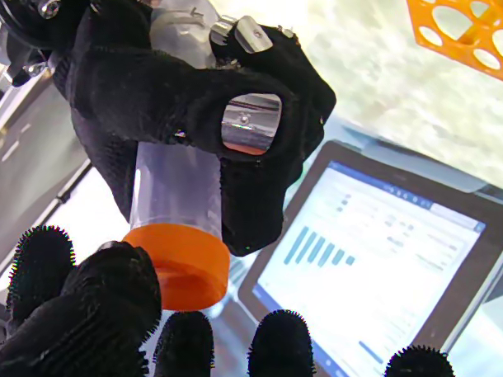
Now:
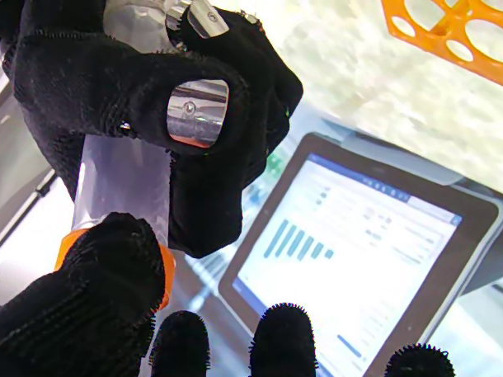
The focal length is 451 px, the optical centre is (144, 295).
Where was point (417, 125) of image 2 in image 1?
[441, 132]
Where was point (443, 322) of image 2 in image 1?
[466, 329]
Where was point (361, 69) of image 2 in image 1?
[384, 77]
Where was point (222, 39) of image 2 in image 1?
[267, 54]
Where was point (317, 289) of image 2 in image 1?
[337, 296]
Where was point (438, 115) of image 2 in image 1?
[462, 122]
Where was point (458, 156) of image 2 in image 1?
[482, 163]
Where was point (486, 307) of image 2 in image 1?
out of view
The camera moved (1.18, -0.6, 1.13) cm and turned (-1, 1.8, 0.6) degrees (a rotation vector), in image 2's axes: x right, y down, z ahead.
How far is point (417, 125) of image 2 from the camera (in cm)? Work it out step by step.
Same point in image 1: (441, 132)
Lens distortion: small
Without the rotation = (441, 132) rotated by (1, -1.8, -0.6) degrees = (421, 123)
Disparity in x = 421 - 417 = 4 px, too small to triangulate
Depth ≈ 50.8 cm
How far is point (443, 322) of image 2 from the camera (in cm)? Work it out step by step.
Same point in image 1: (466, 329)
Lens distortion: small
Without the rotation = (466, 329) rotated by (1, -1.8, -0.6) degrees = (445, 317)
Disparity in y = 317 - 322 = -5 px, too small to triangulate
Depth ≈ 59.6 cm
